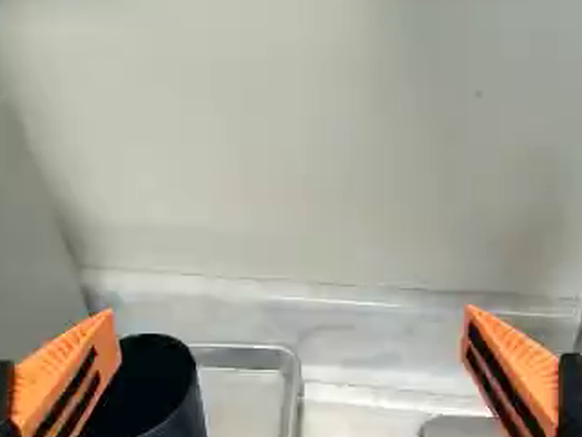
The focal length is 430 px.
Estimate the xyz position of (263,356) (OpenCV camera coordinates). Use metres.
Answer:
(-0.031, 0.155, 0.484)

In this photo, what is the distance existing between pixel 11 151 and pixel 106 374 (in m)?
0.255

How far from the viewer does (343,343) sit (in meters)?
0.473

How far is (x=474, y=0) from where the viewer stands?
1.073ft

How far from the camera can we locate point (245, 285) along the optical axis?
1.576 feet

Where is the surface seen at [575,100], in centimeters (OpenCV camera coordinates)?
(22.9, -9.5, 35.0)

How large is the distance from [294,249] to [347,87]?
0.575ft

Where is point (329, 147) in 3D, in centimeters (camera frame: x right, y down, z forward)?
(3.5, -6.5, 40.1)

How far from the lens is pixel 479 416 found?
426 millimetres

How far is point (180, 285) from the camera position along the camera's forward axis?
1.603 feet

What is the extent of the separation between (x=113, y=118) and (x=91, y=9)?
0.097 m

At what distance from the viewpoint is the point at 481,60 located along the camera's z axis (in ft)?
1.136

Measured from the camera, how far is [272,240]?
45.9 centimetres

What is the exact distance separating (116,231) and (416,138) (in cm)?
33.5

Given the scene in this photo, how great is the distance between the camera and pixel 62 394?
135 mm

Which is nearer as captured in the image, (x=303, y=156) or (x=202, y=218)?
(x=303, y=156)

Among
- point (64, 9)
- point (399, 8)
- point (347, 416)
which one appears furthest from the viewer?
point (347, 416)

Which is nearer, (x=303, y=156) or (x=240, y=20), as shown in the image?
(x=240, y=20)

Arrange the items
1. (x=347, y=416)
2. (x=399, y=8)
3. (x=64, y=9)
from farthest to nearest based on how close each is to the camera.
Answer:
(x=347, y=416)
(x=64, y=9)
(x=399, y=8)

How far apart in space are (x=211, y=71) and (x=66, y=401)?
1.013ft

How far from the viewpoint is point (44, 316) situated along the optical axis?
37.9cm

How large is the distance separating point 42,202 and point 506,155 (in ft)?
1.342
